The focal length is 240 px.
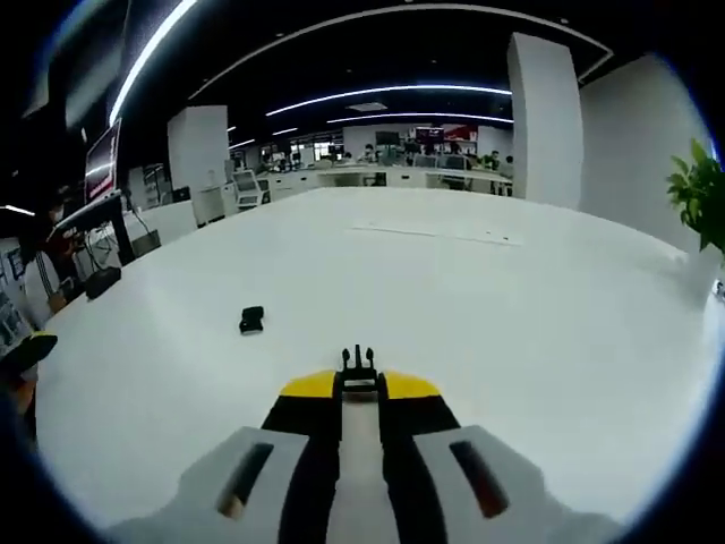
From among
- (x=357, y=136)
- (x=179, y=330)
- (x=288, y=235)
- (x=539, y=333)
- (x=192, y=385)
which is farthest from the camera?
(x=357, y=136)

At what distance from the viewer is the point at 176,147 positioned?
126.78 inches

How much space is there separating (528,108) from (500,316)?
2.780 meters

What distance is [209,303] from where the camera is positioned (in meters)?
0.226

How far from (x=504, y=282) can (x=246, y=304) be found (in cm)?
28.7

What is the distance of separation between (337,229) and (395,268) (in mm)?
206

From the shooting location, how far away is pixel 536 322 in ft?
0.559

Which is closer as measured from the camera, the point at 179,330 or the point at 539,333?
the point at 539,333

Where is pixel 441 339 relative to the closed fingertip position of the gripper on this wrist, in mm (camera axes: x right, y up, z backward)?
(49, 3, -41)

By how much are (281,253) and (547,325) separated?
361 millimetres

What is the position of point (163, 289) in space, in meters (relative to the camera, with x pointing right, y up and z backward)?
(-0.289, -0.028, -0.257)

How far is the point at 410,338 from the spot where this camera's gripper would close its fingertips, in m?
0.052

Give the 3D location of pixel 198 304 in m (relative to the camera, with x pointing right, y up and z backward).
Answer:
(-0.186, -0.039, -0.224)

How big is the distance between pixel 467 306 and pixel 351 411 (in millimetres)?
145

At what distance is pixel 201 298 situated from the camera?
0.235m

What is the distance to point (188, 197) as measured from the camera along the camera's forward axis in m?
3.657

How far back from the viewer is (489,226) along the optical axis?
0.468m

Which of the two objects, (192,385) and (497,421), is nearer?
(497,421)

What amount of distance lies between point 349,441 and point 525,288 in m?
0.241

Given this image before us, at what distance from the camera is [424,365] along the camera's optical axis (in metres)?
0.146

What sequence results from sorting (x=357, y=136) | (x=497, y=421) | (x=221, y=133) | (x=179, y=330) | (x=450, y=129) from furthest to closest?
(x=357, y=136)
(x=450, y=129)
(x=221, y=133)
(x=179, y=330)
(x=497, y=421)

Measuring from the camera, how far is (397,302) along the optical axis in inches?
8.71

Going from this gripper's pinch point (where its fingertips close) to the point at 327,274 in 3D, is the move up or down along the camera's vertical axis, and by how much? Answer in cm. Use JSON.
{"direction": "up", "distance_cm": 5.0}

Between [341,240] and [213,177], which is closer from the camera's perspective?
[341,240]

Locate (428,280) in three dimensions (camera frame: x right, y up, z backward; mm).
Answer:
(74, -11, -257)

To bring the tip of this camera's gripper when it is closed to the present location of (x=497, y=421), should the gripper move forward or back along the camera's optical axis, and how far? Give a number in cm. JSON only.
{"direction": "back", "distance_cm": 3.0}

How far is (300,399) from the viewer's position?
8.5 cm
